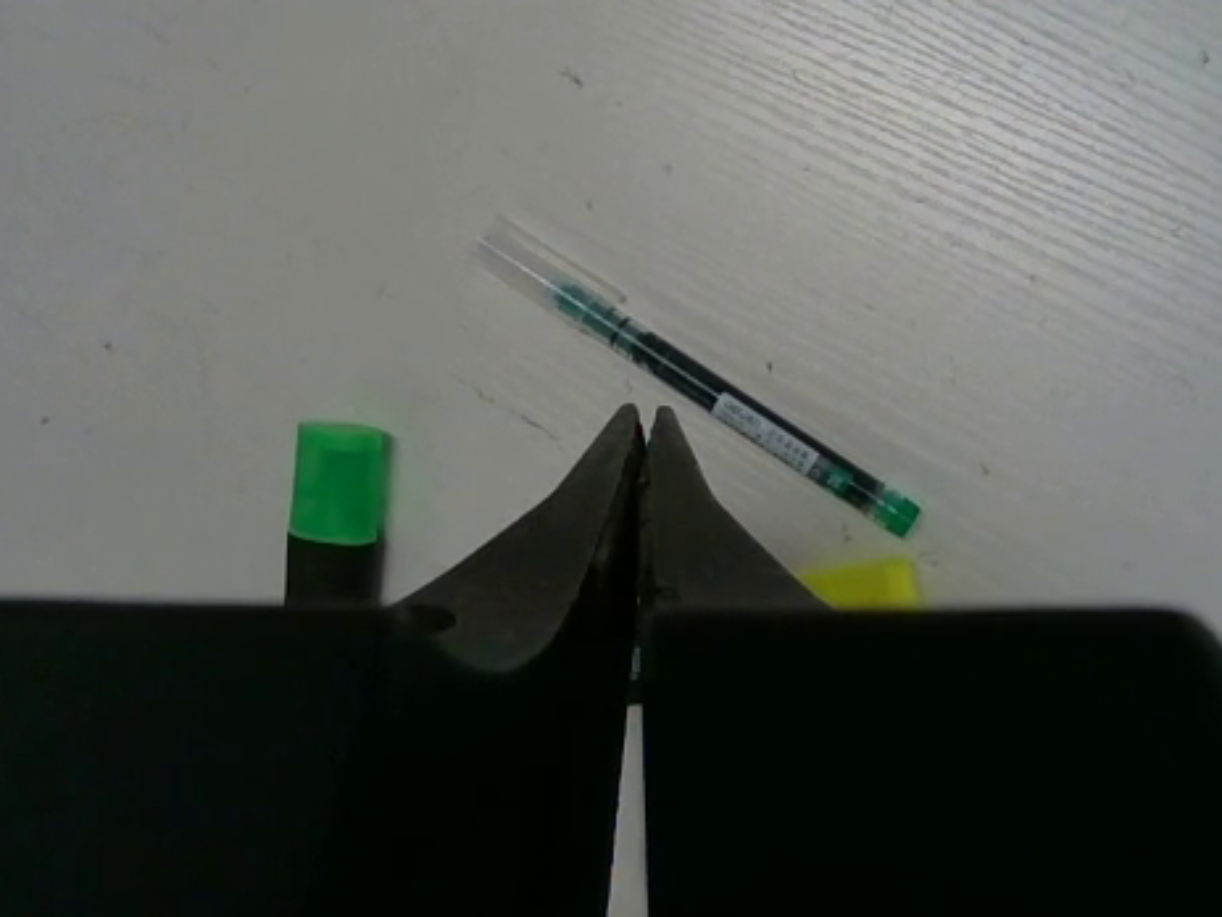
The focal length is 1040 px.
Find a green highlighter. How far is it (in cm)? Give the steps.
Location: (338, 504)
Opposite edges: (290, 510), (382, 519)
Apparent size = √((382 − 290)² + (519 − 510)²) = 92 px
Actual size ≈ 2.6 cm
Depth = focal length × actual size ÷ apparent size = 1040 × 2.6 ÷ 92 = 29.4 cm
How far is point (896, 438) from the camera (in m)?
0.266
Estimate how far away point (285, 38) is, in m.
0.317
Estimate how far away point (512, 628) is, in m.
0.074
